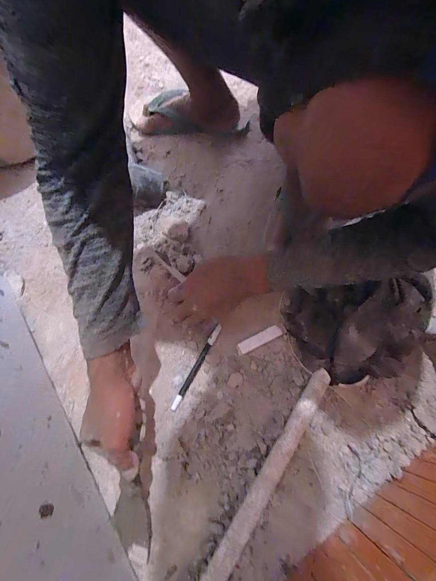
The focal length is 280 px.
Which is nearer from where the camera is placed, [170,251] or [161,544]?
[161,544]

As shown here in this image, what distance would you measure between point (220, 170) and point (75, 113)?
1.328ft

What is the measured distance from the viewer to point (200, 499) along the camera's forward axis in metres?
0.38

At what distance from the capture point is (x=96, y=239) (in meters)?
0.28

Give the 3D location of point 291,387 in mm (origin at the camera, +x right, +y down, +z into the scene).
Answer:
(111, 145, 414)

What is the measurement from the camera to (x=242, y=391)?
16.81 inches

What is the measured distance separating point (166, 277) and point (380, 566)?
43.6cm

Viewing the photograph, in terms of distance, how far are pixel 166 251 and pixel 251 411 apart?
30.6 cm

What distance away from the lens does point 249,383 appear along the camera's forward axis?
0.43 metres

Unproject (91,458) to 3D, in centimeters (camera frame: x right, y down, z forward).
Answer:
(-18.5, 24.4, 40.2)

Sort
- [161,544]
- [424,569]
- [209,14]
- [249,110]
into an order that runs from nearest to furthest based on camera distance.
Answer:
[424,569] → [161,544] → [209,14] → [249,110]

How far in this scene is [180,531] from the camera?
1.218ft

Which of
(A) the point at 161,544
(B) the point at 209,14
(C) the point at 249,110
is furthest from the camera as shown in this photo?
(C) the point at 249,110

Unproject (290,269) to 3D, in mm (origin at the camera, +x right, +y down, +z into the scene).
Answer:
(124, -35, 474)

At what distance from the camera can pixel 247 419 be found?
0.41 metres

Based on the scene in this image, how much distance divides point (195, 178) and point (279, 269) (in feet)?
0.90

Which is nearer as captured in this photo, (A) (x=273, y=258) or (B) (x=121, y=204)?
(B) (x=121, y=204)

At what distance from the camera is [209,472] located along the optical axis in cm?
38.9

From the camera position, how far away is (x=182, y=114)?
62.0 centimetres

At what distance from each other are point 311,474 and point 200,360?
221 millimetres

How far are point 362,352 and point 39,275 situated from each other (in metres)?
0.56

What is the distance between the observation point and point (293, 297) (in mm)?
459
